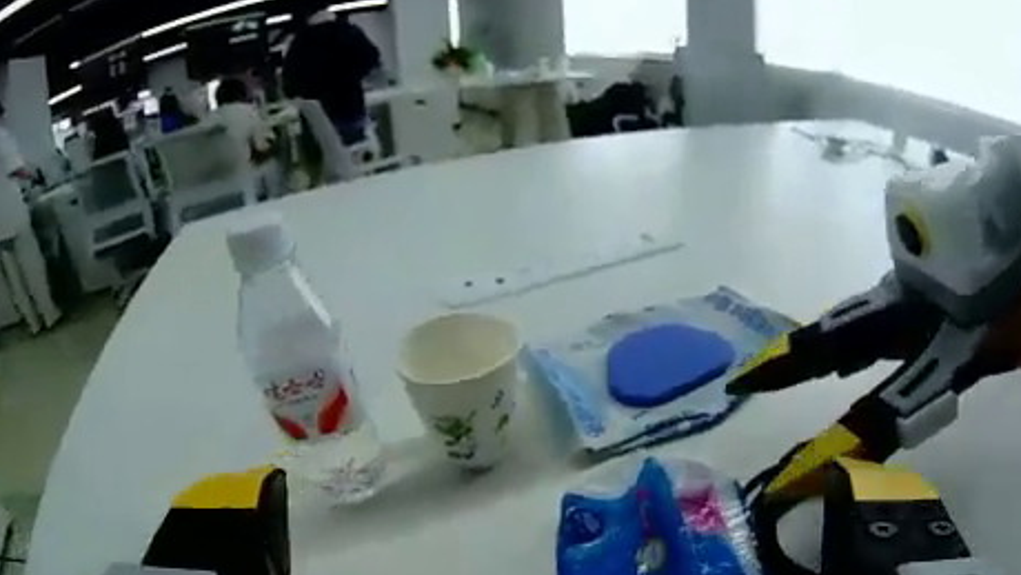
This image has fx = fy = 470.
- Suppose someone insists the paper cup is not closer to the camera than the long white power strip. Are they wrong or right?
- wrong
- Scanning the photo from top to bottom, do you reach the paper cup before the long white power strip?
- no
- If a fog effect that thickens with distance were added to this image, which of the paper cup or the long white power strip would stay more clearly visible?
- the paper cup
